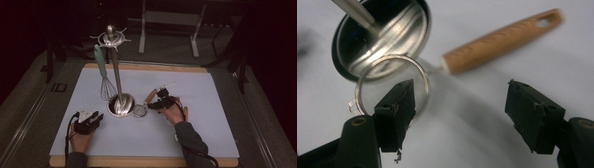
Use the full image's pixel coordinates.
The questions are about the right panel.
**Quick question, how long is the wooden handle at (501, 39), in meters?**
That's around 0.126 meters.

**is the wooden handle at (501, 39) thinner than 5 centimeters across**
Yes.

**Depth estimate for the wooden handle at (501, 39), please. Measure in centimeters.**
About 13.6 centimeters.

